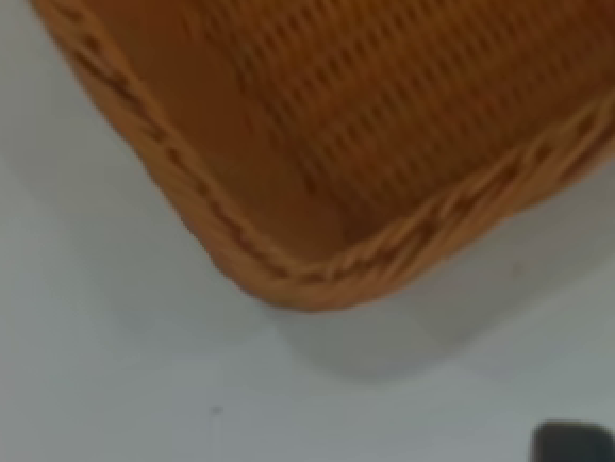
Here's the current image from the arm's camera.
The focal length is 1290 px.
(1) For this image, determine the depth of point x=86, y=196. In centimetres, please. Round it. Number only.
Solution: 45
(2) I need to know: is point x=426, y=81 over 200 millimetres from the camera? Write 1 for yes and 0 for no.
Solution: 1
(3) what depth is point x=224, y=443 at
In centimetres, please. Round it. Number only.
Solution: 42
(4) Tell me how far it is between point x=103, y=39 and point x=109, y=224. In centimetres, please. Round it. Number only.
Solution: 9
